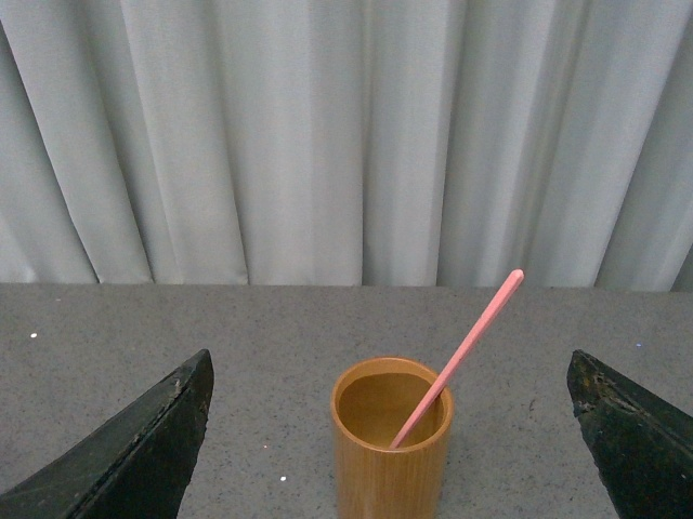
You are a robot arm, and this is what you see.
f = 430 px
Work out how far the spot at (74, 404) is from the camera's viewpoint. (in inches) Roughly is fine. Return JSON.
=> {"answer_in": 18}
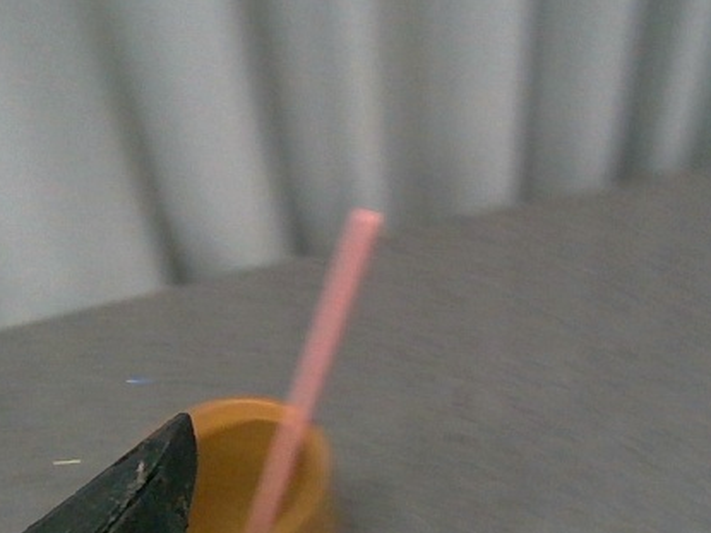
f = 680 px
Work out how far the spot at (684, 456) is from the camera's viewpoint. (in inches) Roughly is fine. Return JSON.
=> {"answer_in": 16}
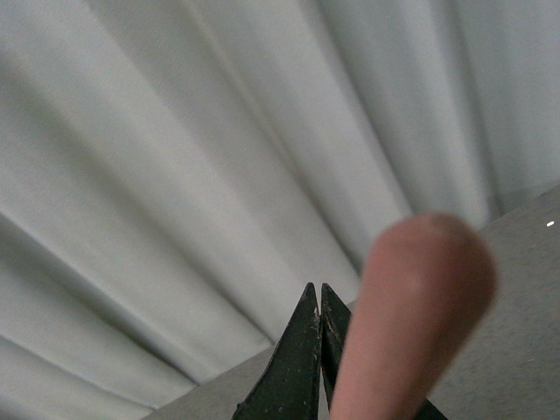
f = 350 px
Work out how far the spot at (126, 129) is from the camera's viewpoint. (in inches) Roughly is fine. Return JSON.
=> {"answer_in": 14}
